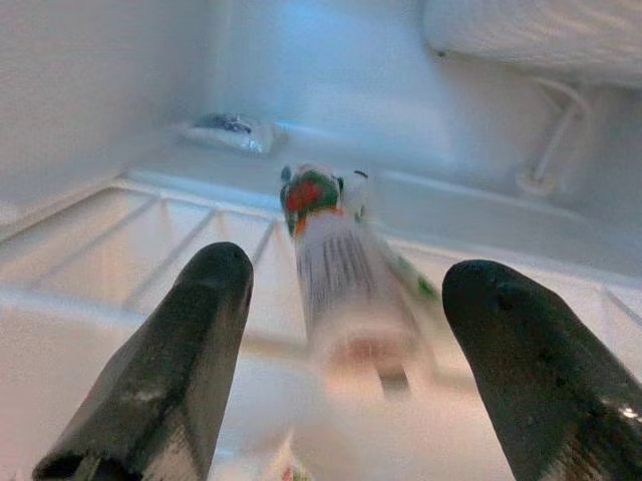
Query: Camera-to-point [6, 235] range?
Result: Approximately 14.0 centimeters.
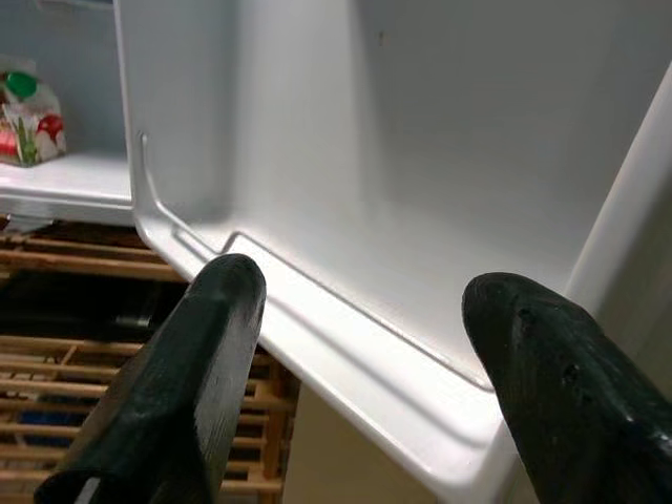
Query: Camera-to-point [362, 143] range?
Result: Approximately 23.2 centimeters.
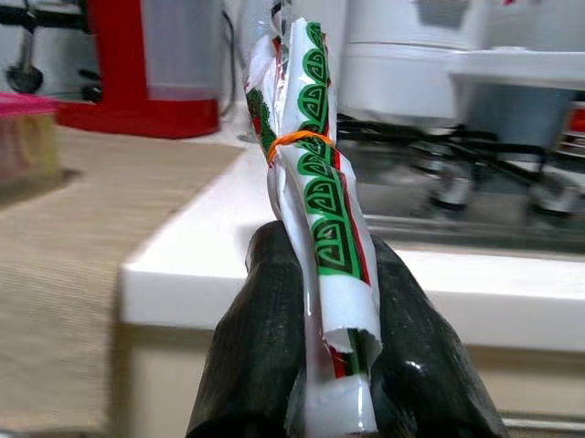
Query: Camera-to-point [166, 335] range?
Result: Approximately 21.6 centimeters.
